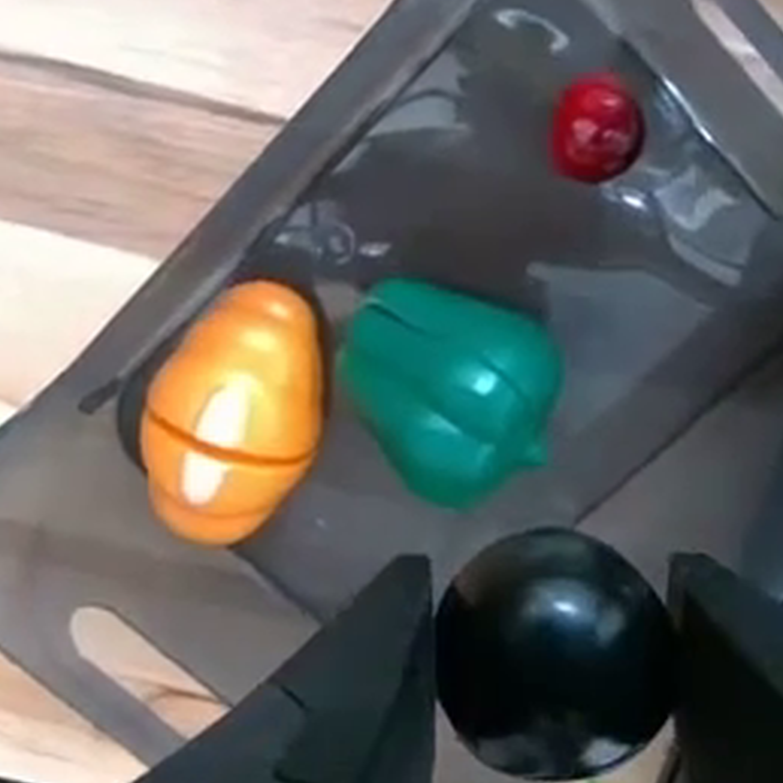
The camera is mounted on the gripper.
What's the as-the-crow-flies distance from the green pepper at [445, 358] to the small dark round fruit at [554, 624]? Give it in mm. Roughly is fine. 141 mm
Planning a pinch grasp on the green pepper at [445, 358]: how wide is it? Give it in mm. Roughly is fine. 51 mm
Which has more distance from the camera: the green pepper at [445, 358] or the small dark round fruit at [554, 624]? the green pepper
